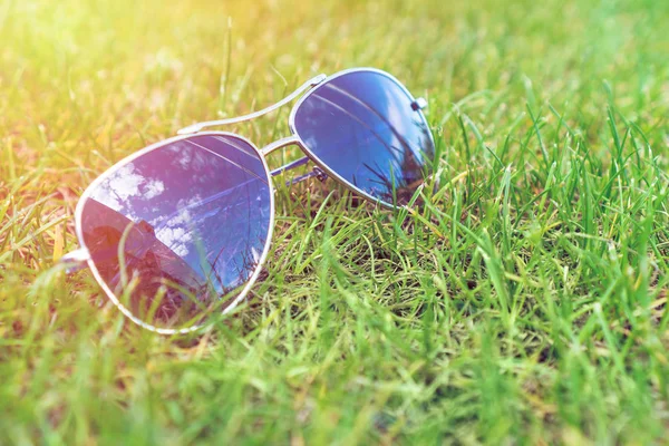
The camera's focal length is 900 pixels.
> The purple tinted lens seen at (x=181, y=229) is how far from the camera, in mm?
271
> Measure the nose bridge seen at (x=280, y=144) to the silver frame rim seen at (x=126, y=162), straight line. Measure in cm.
5.5
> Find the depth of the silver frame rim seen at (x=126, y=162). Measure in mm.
268
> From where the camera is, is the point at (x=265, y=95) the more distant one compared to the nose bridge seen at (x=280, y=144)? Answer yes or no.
yes
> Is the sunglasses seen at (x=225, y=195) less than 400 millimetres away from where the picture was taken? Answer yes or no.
yes
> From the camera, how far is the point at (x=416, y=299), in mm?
271
